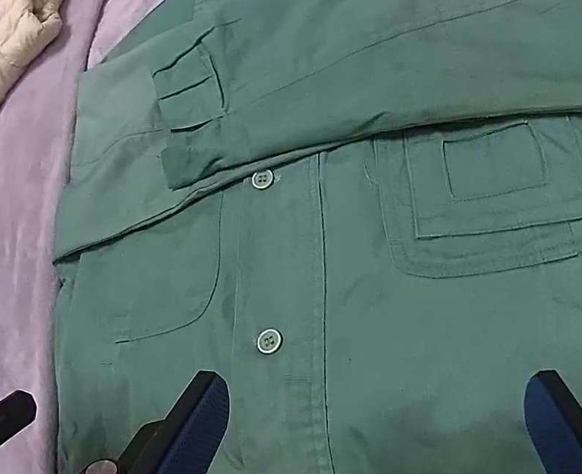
[request] Guess how far the spot at pixel <309, 159> is from the lens.
1) 6.3 inches
2) 20.8 inches
3) 3.5 inches
4) 11.5 inches
[reply] 4
[request] Guess how far the spot at pixel <337, 214> is from the lens.
1) 2.9 inches
2) 10.6 inches
3) 5.6 inches
[reply] 2
[request] Guess how far the spot at pixel <3, 106> is from the lens.
1) 20.5 inches
2) 33.1 inches
[reply] 1
[request] Guess how far the spot at pixel <468, 436> is from the lens.
1) 13.5 inches
2) 4.0 inches
3) 7.4 inches
4) 2.2 inches
[reply] 3
